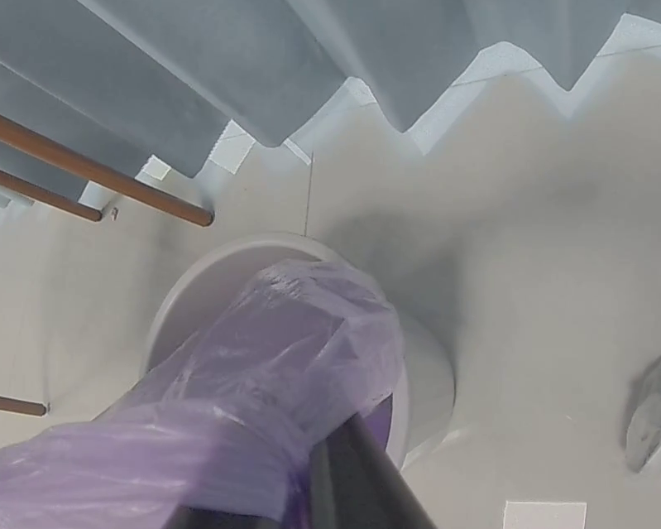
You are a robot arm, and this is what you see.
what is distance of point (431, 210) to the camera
roughly 0.517 metres
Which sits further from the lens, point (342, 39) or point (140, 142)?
point (140, 142)
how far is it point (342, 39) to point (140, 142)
roughly 0.376 metres
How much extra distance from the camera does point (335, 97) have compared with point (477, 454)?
roughly 0.162 metres
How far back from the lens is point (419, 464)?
roughly 0.459 metres
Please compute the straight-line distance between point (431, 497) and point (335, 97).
roughly 0.525 metres
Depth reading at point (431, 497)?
roughly 0.443 metres
